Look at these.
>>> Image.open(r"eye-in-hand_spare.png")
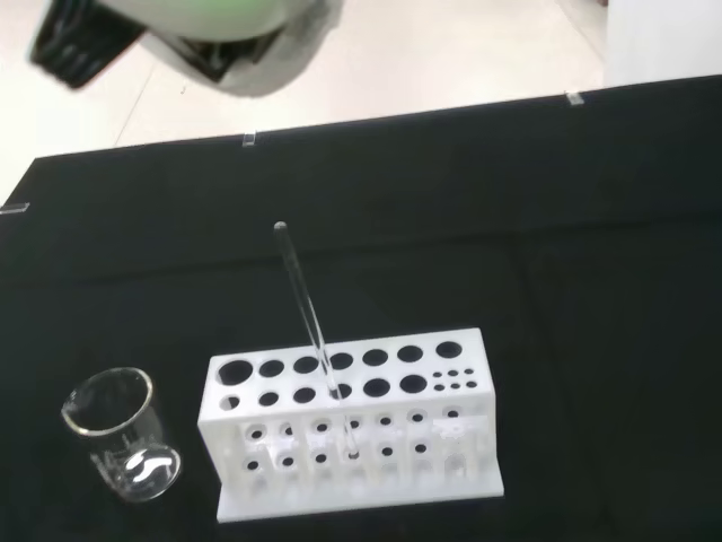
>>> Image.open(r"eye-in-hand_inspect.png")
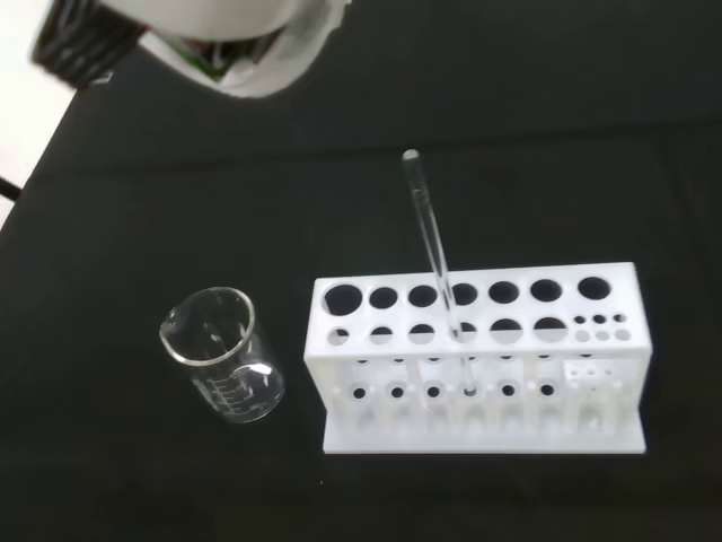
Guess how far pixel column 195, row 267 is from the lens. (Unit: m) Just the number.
0.674
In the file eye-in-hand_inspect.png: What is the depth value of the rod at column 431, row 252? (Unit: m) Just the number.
0.410
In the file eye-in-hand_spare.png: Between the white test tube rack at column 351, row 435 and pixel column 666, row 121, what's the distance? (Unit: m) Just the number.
0.702
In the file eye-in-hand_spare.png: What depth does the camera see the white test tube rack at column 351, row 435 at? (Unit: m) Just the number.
0.559
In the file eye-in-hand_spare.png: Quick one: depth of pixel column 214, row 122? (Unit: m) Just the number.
2.408
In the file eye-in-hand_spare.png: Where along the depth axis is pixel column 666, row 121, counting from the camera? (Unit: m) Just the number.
0.985
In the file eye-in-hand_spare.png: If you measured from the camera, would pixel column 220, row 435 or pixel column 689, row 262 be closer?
pixel column 220, row 435
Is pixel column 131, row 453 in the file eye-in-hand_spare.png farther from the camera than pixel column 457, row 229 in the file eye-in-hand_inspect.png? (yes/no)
No
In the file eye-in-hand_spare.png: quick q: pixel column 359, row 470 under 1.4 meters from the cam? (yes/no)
Yes
